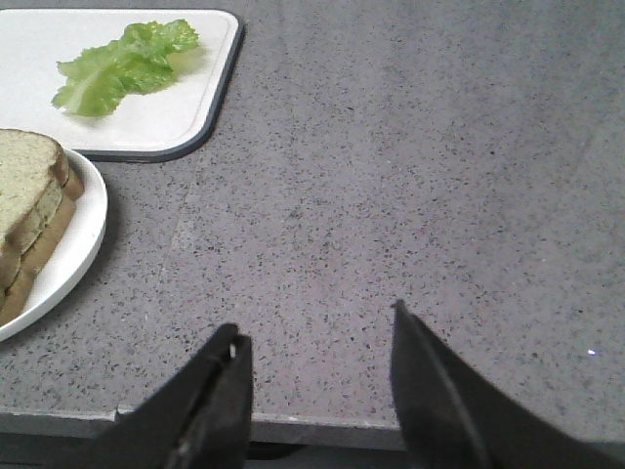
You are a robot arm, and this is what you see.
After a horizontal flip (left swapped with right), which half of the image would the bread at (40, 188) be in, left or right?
Right.
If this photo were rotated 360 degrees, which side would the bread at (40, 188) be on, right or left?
Left.
